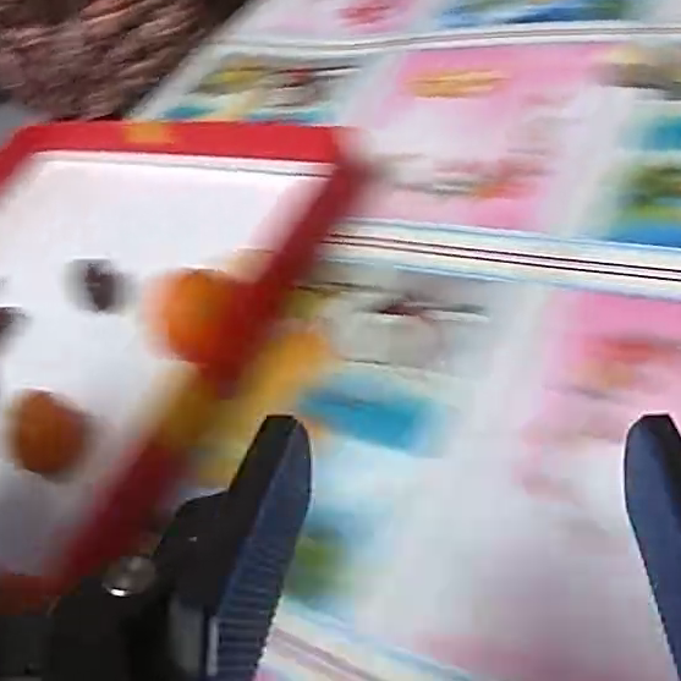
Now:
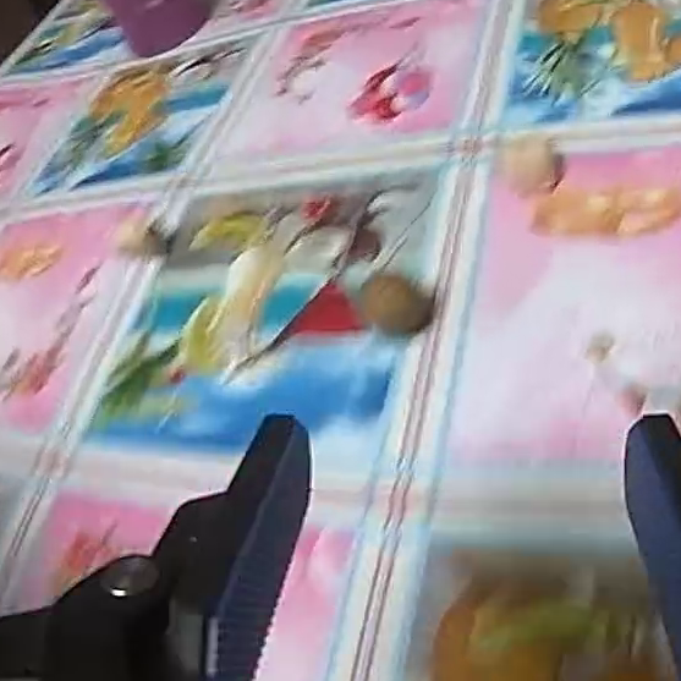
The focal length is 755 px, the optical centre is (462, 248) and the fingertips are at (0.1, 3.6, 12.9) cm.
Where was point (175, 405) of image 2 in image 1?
out of view
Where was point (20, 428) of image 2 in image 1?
[498, 228]
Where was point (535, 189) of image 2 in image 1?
out of view
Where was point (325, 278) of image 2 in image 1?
out of view
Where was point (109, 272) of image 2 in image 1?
[593, 96]
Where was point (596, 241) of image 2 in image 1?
out of view
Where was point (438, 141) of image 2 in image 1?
out of view
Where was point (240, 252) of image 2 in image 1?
out of view
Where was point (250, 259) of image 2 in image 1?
out of view
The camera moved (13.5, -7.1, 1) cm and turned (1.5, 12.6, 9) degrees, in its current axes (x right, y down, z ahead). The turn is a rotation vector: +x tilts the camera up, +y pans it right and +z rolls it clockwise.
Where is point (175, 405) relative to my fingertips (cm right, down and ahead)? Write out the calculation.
Match in image 1: out of view, so can't triangulate
Depth by eye ≈ 25.5 cm
Right of the camera ≈ -10.4 cm
Down from the camera ≈ 5.7 cm
From the fingertips = (right, down, depth) - fingertips = (-10.4, 5.7, 25.5) - (0.1, 3.6, 12.9) = (-10.5, 2.1, 12.6) cm
Between the fingers? no
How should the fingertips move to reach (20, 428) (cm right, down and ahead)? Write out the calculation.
Match in image 1: (498, 228)
Lens distortion: too large to triangulate
Depth by eye ≈ 26.8 cm
Right of the camera ≈ -18.4 cm
Down from the camera ≈ 7.5 cm
From the fingertips = (right, down, depth) - fingertips = (-18.4, 7.5, 26.8) - (0.1, 3.6, 12.9) = (-18.5, 3.9, 13.9) cm
Between the fingers? no
